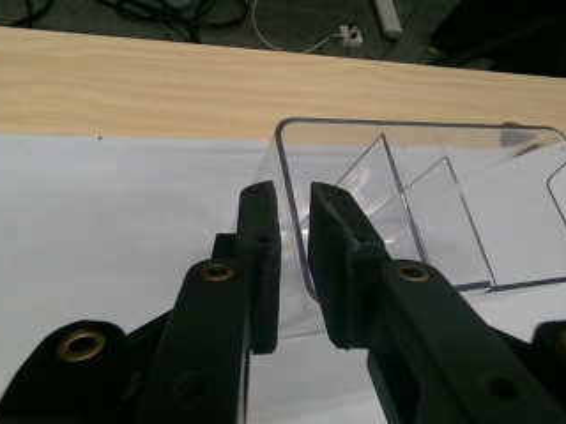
What is the true 3D distance from the surface at <446, 115> to the surface at <276, 89>? Roughly is fine.
Approximately 15 cm.
What is the true 3D distance from the surface at <107, 57> to the surface at <358, 294>? Roughly is fine.
Approximately 26 cm.
What is the true 3D distance from the surface at <204, 340> to the surface at <154, 68>? Roughly is fine.
Approximately 26 cm.
So how far away from us is the surface at <204, 340> in this picture? Roughly is fine.
Its depth is about 6 cm.
How far is the surface at <105, 119> from where the picture was taken? Roughly is fine.
About 24 cm.
The surface at <276, 89>: more than 50 cm from the lens or not?
No.
